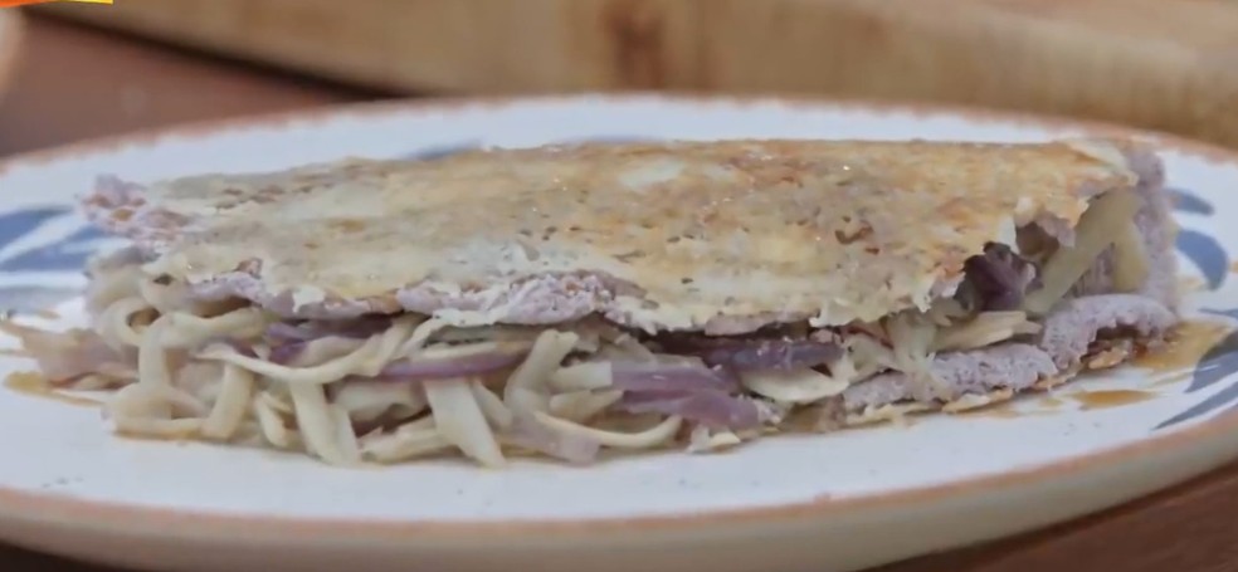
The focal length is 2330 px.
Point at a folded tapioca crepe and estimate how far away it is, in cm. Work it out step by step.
Location: (614, 289)
Edges: (24, 333), (1169, 263)
Size in the image = sqrt((1169 - 24)^2 + (333 - 263)^2) = 1147 px
True size: about 19.5 cm
Distance = focal length * true size / size in the image = 2330 * 19.5 / 1147 = 39.6 cm
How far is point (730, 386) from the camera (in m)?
0.388
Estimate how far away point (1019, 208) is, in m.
0.402
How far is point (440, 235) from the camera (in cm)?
40.0
